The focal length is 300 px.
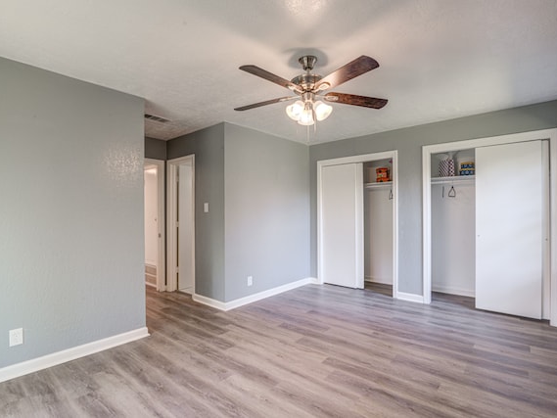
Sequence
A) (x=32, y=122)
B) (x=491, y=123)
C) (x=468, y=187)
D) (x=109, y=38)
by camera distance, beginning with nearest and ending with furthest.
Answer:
(x=109, y=38) → (x=32, y=122) → (x=491, y=123) → (x=468, y=187)

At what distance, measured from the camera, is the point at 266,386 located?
228 cm

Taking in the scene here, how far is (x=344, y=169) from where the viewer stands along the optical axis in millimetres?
5107

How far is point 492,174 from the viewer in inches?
148

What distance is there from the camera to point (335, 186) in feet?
17.1

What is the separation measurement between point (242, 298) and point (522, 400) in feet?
9.88

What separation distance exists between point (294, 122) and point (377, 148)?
1421 mm

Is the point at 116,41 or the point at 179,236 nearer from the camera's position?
the point at 116,41

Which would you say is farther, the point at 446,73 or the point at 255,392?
the point at 446,73

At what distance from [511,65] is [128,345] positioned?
422 centimetres

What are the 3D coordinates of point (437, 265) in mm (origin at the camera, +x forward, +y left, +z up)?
(4911, -2538, -910)

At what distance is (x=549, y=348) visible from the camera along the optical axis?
2879mm

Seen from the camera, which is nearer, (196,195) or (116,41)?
(116,41)

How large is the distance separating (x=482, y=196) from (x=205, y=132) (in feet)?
12.3

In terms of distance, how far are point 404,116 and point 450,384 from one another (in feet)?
9.65

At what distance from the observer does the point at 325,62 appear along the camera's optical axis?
241 cm

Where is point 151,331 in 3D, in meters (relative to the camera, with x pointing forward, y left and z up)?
(3.27, 1.39, -1.33)

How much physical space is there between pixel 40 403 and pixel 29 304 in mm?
774

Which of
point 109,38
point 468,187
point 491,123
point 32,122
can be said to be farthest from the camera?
point 468,187

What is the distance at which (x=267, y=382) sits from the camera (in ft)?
7.67

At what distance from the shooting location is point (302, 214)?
17.5ft

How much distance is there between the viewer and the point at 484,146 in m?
3.79

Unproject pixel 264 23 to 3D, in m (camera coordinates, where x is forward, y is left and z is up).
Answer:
(1.93, 0.09, 1.18)
